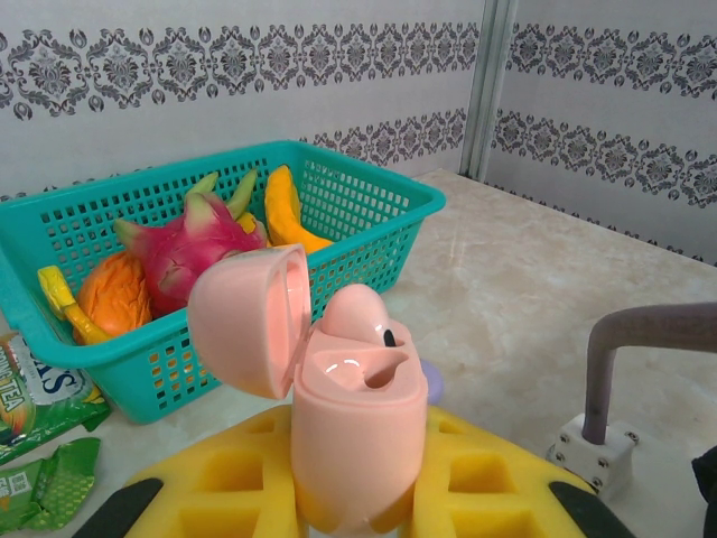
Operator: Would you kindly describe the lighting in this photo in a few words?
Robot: Bright, fairly even indoor lighting
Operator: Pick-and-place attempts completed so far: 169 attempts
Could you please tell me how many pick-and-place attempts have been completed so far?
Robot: So far, 169 attempts have been completed.
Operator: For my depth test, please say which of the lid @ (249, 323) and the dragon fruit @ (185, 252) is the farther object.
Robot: dragon fruit
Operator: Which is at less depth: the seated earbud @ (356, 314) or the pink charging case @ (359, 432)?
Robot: pink charging case
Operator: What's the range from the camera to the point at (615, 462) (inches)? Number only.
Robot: 5.9
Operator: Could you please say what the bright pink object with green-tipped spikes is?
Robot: It looks like a dragon fruit.
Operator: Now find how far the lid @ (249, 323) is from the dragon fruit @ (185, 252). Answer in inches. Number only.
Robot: 12.1
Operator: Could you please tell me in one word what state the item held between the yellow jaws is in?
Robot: Open
